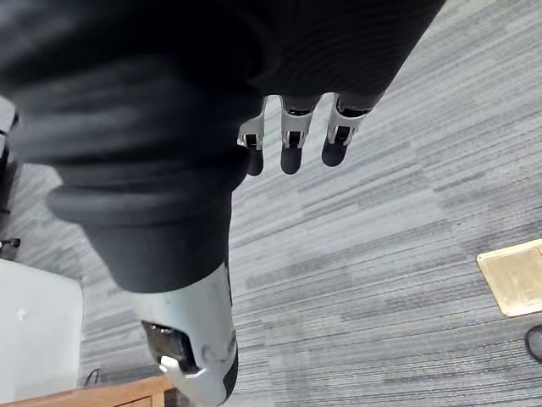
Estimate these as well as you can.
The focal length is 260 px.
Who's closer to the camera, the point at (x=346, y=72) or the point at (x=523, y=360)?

point at (x=346, y=72)

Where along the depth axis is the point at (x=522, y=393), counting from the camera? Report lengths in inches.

16.3

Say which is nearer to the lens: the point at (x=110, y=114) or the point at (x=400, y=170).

point at (x=110, y=114)

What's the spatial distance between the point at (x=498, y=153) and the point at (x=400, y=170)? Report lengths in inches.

7.3

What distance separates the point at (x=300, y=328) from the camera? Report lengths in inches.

25.0

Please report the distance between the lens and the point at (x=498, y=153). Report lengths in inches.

21.1

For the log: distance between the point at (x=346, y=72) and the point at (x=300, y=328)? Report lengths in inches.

25.8

